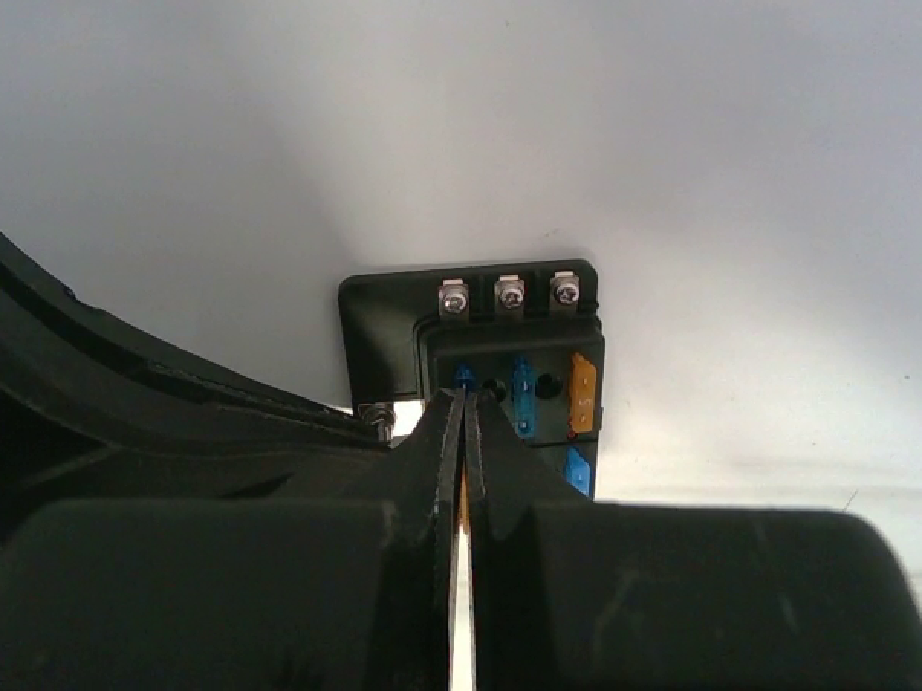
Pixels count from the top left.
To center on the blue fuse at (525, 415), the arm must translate right.
